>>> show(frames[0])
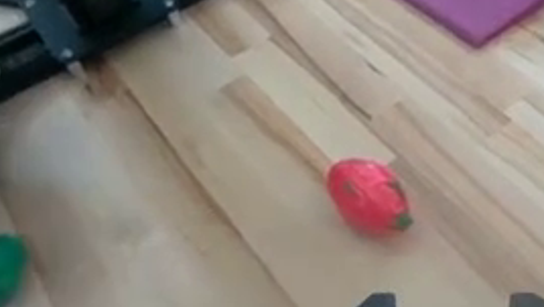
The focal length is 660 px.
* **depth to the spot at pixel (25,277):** 530 mm.
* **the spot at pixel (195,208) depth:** 537 mm.
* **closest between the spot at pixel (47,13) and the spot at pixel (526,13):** The spot at pixel (526,13).
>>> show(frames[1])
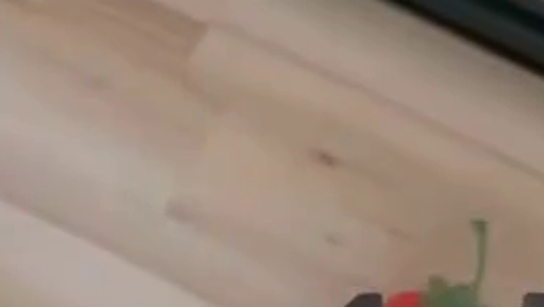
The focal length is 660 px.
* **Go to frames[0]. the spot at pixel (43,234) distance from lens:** 556 mm.
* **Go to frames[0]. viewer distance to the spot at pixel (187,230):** 523 mm.
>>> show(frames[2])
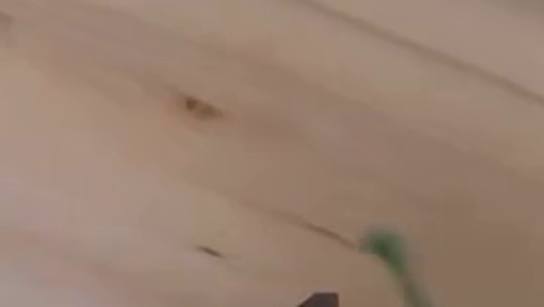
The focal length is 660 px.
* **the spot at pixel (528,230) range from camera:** 127 mm.
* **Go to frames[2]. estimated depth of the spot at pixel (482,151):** 133 mm.
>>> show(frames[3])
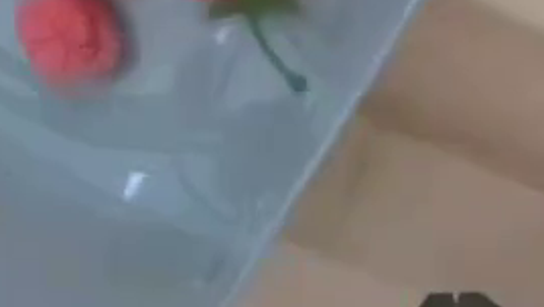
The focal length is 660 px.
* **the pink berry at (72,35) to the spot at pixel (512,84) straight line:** 134 mm.
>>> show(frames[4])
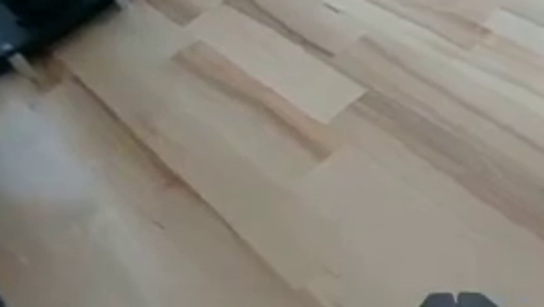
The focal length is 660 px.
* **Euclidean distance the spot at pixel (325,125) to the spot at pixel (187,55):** 165 mm.
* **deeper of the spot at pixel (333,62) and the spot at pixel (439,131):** The spot at pixel (333,62).
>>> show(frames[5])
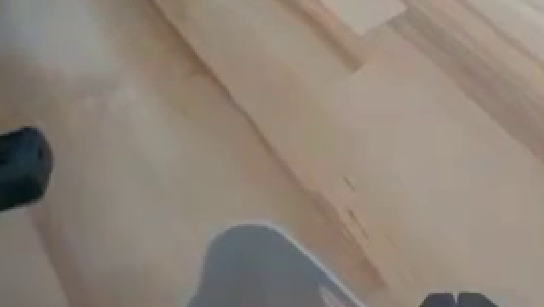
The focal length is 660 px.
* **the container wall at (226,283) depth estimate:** 281 mm.
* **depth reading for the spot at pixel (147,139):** 434 mm.
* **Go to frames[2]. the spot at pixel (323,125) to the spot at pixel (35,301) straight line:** 68 mm.
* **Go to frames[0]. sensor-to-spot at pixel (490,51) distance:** 580 mm.
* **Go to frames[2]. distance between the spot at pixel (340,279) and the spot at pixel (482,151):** 40 mm.
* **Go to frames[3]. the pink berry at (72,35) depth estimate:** 208 mm.
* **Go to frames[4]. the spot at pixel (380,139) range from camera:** 428 mm.
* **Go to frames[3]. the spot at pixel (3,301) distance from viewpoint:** 239 mm.
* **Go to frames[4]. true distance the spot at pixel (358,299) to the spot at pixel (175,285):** 116 mm.
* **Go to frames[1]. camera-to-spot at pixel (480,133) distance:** 240 mm.
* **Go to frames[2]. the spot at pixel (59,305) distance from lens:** 139 mm.
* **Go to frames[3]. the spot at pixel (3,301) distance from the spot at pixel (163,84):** 93 mm.
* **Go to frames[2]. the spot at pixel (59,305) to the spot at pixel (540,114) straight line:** 106 mm.
